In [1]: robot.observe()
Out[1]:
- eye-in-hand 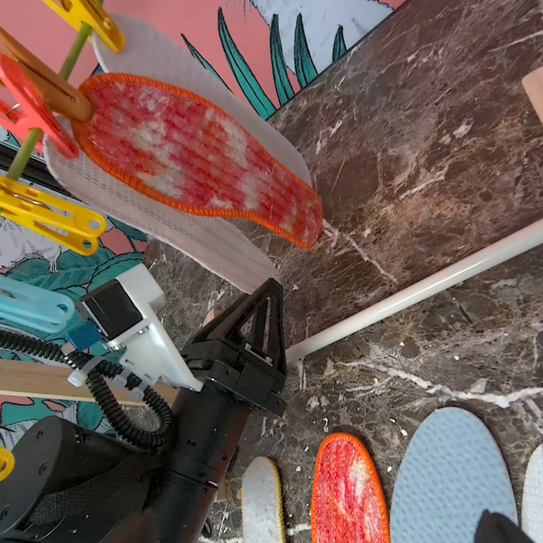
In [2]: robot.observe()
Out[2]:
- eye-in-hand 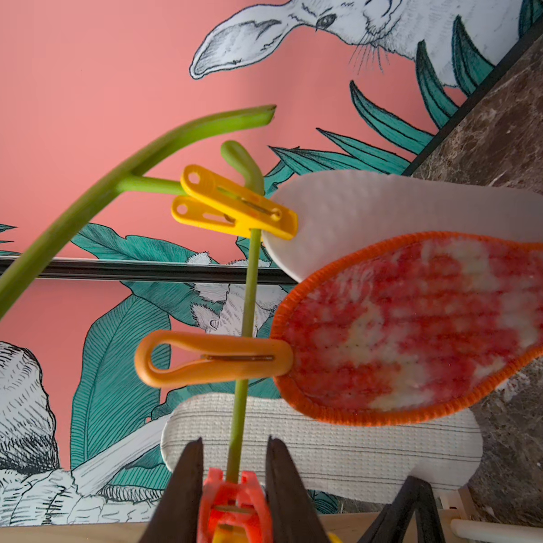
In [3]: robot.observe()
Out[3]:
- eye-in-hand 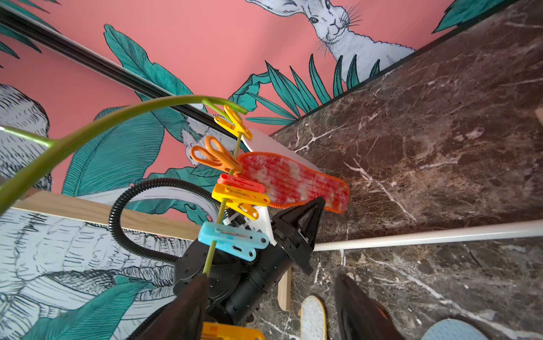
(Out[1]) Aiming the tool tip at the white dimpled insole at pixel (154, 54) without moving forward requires 10.6 centimeters to the left and 12.5 centimeters up.
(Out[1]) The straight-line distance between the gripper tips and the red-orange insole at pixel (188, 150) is 23.4 centimeters.
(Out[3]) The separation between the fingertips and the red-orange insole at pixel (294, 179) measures 19.3 centimeters.
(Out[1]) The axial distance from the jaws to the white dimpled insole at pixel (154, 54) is 22.9 centimeters.
